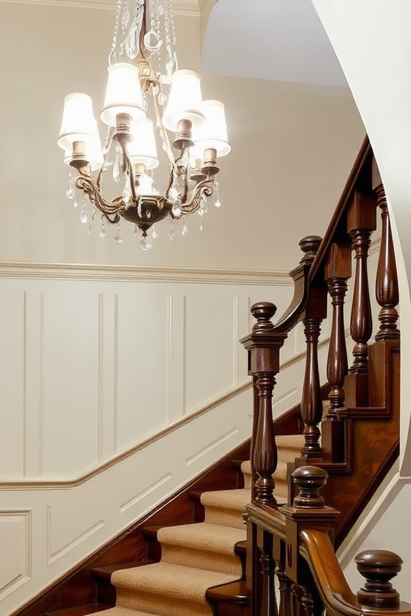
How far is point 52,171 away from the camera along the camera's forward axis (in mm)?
4653

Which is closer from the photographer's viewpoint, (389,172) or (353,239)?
(389,172)

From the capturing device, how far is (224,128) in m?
3.37

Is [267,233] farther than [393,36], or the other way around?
[267,233]

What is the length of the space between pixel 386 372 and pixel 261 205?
237cm

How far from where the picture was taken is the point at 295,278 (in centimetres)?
339

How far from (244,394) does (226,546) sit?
139 cm

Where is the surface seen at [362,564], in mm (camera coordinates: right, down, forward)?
(380, 620, 1910)

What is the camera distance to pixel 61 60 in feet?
15.6

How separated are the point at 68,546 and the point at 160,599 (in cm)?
94

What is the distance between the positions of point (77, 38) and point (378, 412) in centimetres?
305

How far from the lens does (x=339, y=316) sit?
3.07m

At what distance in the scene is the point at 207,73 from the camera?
16.7ft

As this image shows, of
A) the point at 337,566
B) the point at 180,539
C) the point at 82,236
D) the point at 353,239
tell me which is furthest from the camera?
the point at 82,236

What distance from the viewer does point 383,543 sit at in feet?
9.74

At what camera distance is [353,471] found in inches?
115

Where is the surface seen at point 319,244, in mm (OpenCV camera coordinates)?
(460, -250, 3303)

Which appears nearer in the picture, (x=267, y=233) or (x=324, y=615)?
(x=324, y=615)

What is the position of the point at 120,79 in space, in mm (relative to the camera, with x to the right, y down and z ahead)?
(-316, -831, 3010)

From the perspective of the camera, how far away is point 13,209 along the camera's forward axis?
15.0 feet

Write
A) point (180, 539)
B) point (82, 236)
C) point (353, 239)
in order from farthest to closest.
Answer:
point (82, 236) > point (180, 539) > point (353, 239)

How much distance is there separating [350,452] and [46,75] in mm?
2979

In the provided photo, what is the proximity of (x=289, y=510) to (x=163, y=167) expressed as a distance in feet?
9.45
